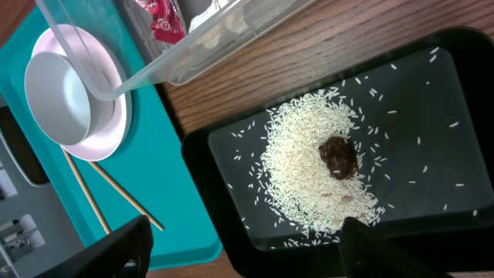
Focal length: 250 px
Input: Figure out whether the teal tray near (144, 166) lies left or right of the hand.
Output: Left.
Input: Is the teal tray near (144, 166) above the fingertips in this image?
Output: Yes.
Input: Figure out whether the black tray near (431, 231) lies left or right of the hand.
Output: Right.
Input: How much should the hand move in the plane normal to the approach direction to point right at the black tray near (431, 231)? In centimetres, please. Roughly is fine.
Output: 18 centimetres right; 11 centimetres down.
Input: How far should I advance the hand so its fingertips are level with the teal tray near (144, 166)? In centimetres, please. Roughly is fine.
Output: ~23 centimetres.
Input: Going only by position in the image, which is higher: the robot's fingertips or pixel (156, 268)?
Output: The robot's fingertips.
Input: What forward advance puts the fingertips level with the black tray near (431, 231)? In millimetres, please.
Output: ~107 millimetres.
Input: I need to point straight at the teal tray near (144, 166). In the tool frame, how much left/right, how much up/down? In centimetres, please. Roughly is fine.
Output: 14 centimetres left; 11 centimetres down.
